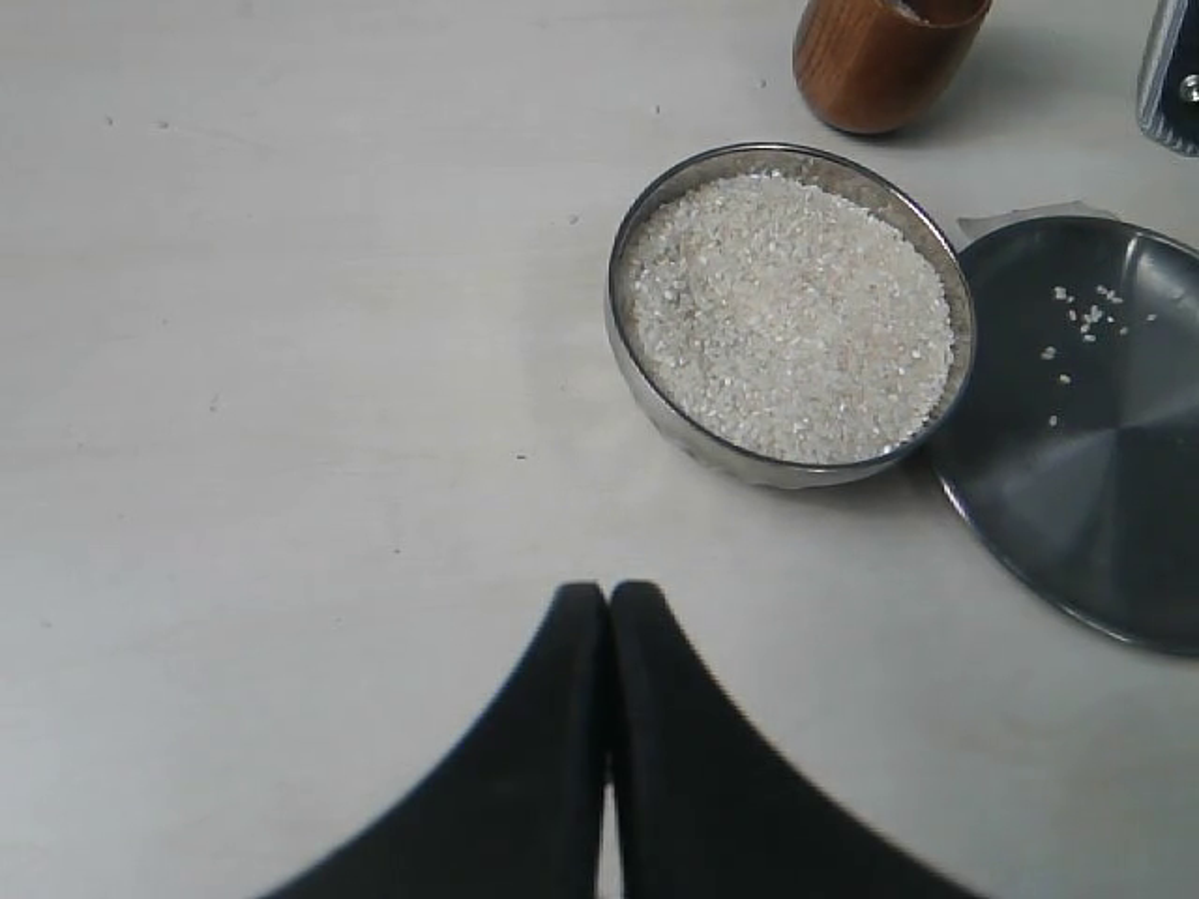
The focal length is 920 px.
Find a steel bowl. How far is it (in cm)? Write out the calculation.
Position in the image: (838, 176)
Edges: (606, 316), (973, 316)
Size in the image = 973 − 606 = 367 px
Physical size ≈ 14.0 cm
Distance from the camera = focal length × physical size ÷ size in the image = 920 × 14.0 ÷ 367 = 35.1 cm
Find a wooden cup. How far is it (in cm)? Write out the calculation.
Position in the image: (875, 60)
Edges: (793, 67), (956, 67)
Size in the image = 956 − 793 = 163 px
Physical size ≈ 7.3 cm
Distance from the camera = focal length × physical size ÷ size in the image = 920 × 7.3 ÷ 163 = 41.2 cm
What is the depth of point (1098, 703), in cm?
35.9
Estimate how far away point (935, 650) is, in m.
0.358
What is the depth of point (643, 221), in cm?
35.1
